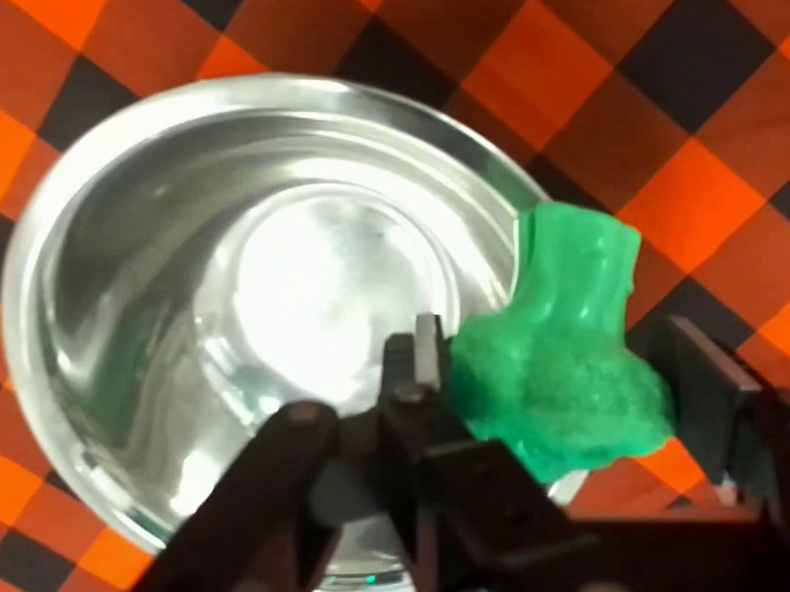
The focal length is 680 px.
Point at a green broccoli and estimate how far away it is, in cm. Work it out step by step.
Location: (561, 372)
Opposite edges: (523, 212), (572, 471)
Apparent size = √((572 − 523)² + (471 − 212)²) = 264 px
Actual size ≈ 5.8 cm
Distance = focal length × actual size / apparent size = 680 × 5.8 / 264 = 14.9 cm
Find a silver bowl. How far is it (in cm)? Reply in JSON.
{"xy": [97, 307], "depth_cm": 23.4}
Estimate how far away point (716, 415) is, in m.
0.13
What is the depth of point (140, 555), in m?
0.36
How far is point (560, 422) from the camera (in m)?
0.14
